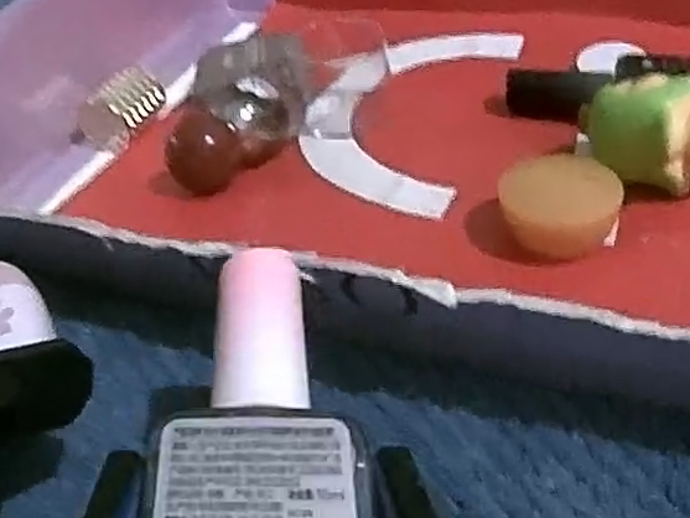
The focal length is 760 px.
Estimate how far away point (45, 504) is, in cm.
18.3
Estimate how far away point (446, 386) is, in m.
0.188
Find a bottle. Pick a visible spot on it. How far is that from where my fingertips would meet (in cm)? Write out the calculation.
Where the fingertips would meet: at (260, 488), depth ≈ 12.9 cm
Bottle: at (255, 516), depth ≈ 10.3 cm
Forward = object depth - fingertip depth = 10.3 - 12.9 = -2.6 cm
Right of the fingertips ≈ -0.1 cm
Down from the fingertips ≈ -0.3 cm
Distance = √(forward² + right² + down²) = √((-2.6)² + (-0.1)² + (-0.3)²) = 2.6 cm
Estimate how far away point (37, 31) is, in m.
0.297
